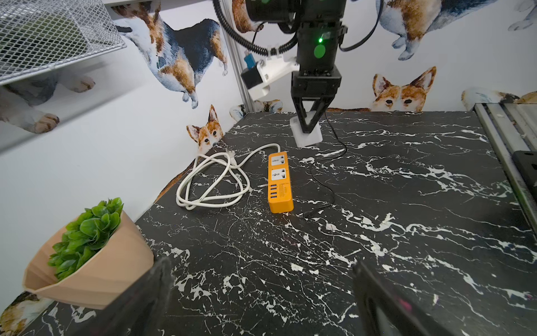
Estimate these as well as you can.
**Determine the physical width of the orange power strip.
[A] 146 mm
[B] 47 mm
[C] 83 mm
[D] 27 mm**
B

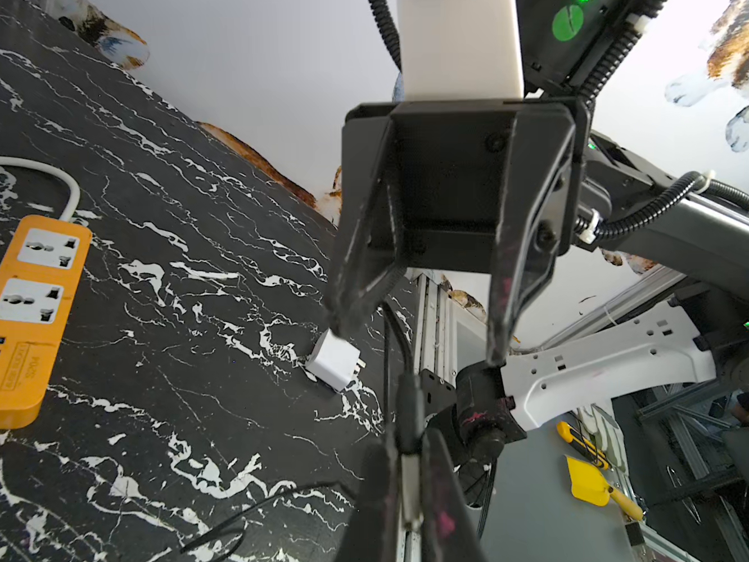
**Determine the physical width of the white boxy charger block at x=334, y=362.
[A] 19 mm
[B] 106 mm
[C] 34 mm
[D] 60 mm**
D

